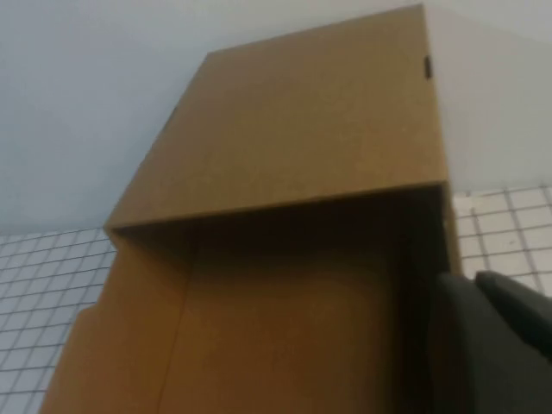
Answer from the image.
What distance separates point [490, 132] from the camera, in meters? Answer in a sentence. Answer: The estimated depth of point [490, 132] from the camera is 0.702 m.
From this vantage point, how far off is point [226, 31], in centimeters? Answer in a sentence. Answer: The z-distance from the camera to point [226, 31] is 66.6 cm.
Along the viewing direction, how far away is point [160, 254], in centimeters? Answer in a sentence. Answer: Point [160, 254] appears at a camera distance of 53.8 cm.
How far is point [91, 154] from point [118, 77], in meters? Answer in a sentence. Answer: Between point [91, 154] and point [118, 77], the distance is 0.189 m.
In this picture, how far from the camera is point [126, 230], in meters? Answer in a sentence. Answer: Point [126, 230] has a depth from the camera of 0.482 m.
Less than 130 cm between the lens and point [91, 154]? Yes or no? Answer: Yes
